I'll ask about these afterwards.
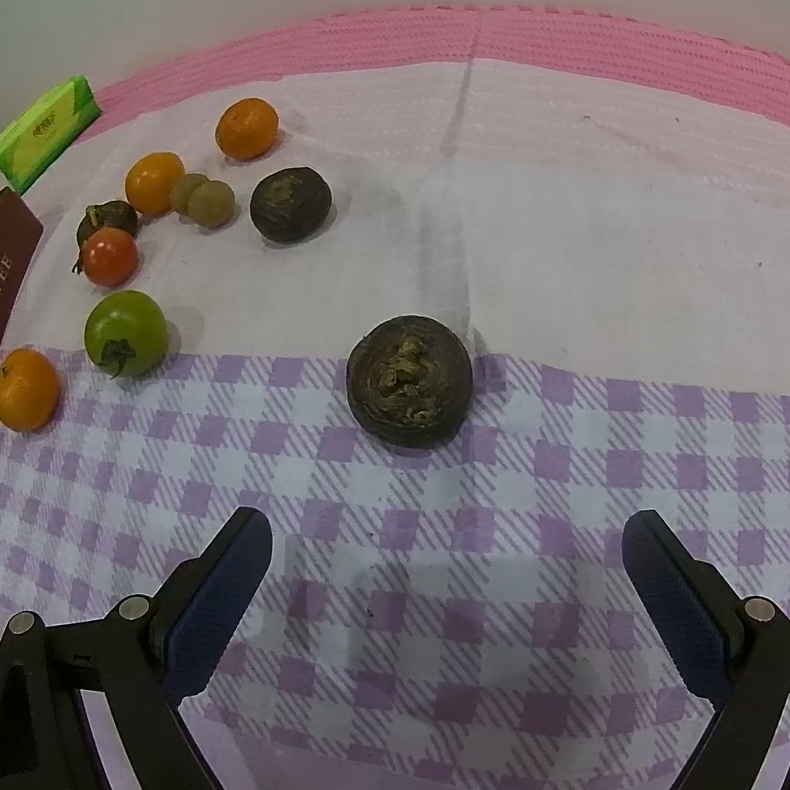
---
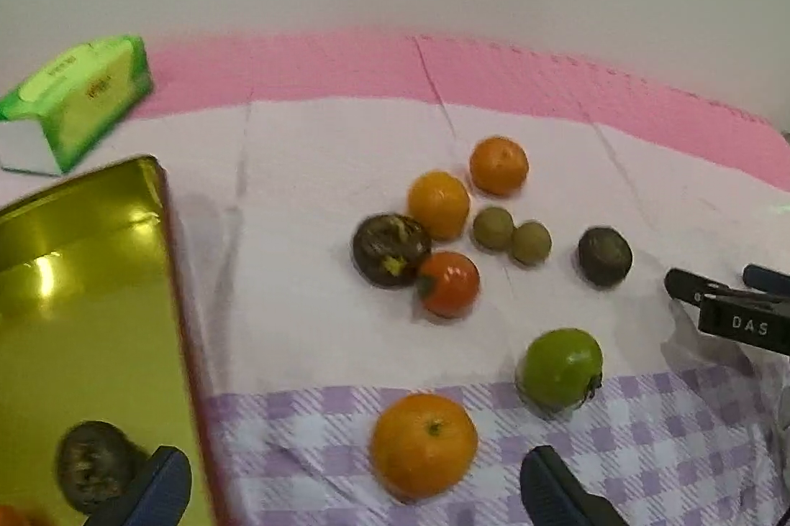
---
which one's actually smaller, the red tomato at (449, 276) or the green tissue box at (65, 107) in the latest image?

red tomato

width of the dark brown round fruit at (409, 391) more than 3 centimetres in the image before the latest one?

yes

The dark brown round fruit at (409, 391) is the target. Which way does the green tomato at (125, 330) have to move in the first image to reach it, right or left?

right

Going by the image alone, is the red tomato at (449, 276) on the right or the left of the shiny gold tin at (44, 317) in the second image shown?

right

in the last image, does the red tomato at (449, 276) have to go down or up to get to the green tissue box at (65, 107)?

up

